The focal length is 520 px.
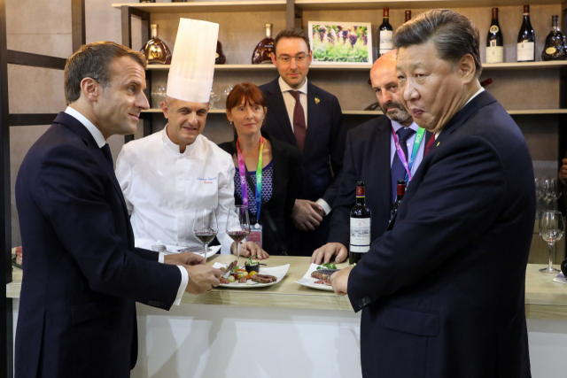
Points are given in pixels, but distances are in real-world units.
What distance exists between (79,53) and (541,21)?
374 cm

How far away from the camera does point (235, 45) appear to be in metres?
4.35

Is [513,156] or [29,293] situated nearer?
[513,156]

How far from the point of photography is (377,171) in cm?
234

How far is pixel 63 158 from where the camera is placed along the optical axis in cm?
129

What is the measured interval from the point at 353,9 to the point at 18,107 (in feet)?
9.62

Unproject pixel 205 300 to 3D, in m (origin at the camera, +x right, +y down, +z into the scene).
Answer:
(-0.26, 0.37, 1.72)

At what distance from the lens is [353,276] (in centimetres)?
134

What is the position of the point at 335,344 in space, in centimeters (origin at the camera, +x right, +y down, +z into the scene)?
(17, 51, 172)

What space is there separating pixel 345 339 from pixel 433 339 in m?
0.54

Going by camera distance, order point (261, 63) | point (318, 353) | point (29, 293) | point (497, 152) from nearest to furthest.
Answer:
point (497, 152) → point (29, 293) → point (318, 353) → point (261, 63)

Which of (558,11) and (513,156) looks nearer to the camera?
(513,156)

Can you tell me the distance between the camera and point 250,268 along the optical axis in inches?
72.4

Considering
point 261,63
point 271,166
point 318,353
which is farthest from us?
point 261,63

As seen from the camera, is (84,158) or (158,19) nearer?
(84,158)

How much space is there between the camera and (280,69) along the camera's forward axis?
340 centimetres

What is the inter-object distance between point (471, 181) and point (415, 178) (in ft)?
0.50

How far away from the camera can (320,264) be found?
199cm

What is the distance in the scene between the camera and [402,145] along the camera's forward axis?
2.35m

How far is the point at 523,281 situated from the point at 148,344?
4.04 feet

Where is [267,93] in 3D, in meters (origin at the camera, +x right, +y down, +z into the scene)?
(-0.10, -0.63, 3.46)

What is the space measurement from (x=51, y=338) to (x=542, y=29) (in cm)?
410

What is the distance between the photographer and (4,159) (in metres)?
1.74
